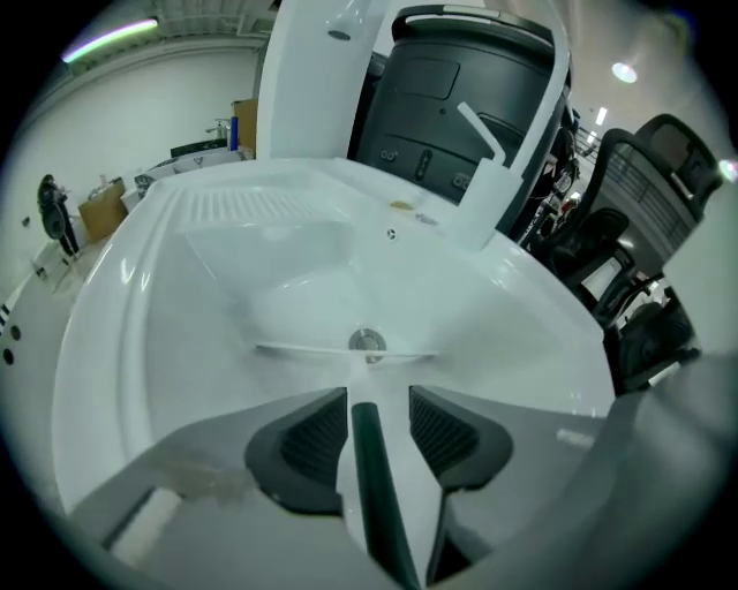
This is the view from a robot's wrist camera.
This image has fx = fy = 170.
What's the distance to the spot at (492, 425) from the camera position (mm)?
51mm
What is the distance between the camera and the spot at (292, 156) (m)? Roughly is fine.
0.36m
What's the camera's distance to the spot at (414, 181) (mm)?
422mm
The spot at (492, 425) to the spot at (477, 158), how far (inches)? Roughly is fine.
20in
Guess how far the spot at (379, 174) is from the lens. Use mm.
340mm
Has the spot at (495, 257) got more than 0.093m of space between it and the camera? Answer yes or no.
yes
